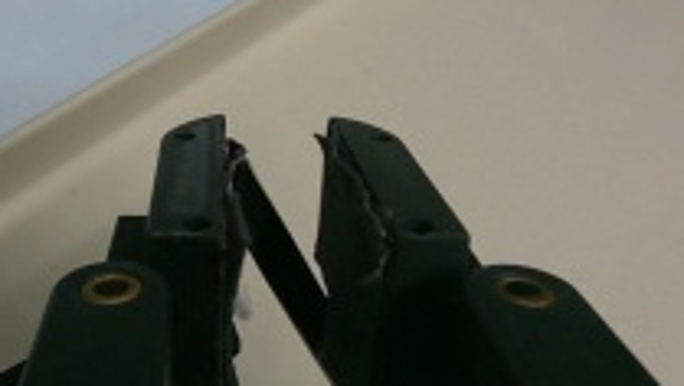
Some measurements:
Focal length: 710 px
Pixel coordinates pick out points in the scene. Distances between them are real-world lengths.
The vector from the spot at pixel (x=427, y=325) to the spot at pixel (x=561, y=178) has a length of 5.8 inches.
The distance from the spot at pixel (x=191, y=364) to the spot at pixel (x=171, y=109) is 3.9 inches.
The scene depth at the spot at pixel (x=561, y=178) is 8.4 inches.
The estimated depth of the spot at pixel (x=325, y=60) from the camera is 7.7 inches.
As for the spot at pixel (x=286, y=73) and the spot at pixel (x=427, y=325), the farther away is the spot at pixel (x=286, y=73).
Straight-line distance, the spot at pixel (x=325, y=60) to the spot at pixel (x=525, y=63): 2.9 inches.
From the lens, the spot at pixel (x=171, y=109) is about 6.5 inches away.
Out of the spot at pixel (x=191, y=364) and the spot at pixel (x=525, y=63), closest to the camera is the spot at pixel (x=191, y=364).
